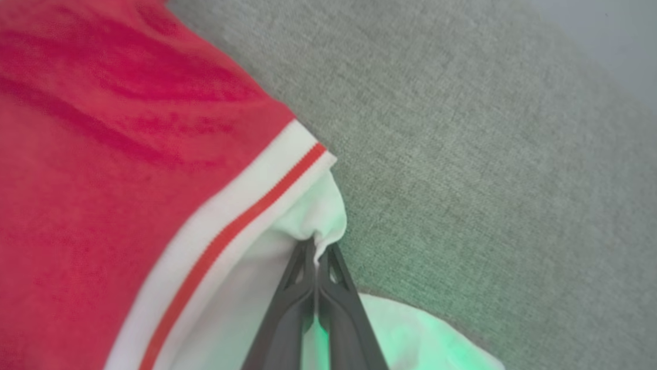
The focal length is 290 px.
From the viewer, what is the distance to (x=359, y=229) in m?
0.104

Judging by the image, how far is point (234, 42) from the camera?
110 millimetres

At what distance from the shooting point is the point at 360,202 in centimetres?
10.6

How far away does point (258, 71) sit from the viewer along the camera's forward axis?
11.0 centimetres

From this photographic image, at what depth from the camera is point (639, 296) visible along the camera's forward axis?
0.119 meters

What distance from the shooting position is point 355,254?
0.102 m
